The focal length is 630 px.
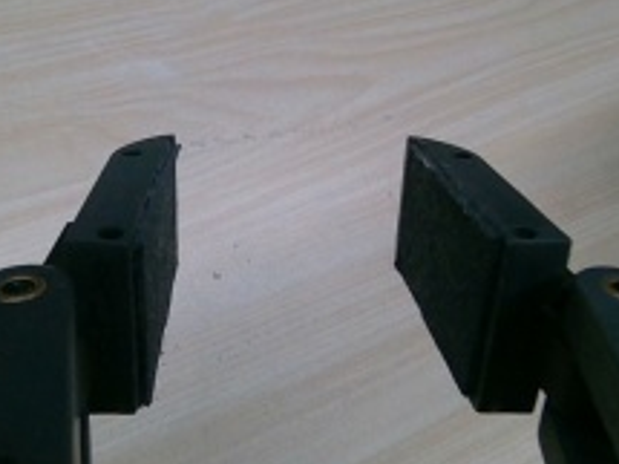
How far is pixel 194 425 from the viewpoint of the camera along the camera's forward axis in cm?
18.3

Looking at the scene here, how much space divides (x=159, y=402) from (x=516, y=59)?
9.09 inches

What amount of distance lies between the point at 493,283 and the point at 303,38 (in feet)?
0.72

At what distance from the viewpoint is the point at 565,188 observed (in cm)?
26.7

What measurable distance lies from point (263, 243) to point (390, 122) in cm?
8.4

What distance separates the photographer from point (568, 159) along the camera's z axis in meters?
0.28

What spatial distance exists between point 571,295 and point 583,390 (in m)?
0.01

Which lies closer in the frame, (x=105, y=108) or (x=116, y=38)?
(x=105, y=108)

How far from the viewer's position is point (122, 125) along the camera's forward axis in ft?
0.76

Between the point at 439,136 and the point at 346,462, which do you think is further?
the point at 439,136

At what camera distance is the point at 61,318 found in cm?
6.7

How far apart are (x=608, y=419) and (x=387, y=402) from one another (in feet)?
0.45

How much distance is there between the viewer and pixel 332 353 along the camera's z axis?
0.672ft

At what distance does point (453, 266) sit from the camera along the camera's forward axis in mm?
94

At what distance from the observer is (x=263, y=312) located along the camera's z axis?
20.6 centimetres

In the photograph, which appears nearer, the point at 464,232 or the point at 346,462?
the point at 464,232

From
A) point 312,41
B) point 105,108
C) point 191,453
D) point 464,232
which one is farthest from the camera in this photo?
point 312,41

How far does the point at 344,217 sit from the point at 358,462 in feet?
0.28

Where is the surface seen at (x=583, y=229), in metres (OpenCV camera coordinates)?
(0.107, -0.002, 0.257)

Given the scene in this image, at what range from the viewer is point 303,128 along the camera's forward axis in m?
0.25

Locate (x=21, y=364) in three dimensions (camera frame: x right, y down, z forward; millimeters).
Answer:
(-29, 13, 60)

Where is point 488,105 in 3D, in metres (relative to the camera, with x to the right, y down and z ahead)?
(0.079, -0.057, 0.284)

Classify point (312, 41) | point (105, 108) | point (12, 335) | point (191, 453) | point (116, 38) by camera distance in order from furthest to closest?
point (312, 41)
point (116, 38)
point (105, 108)
point (191, 453)
point (12, 335)
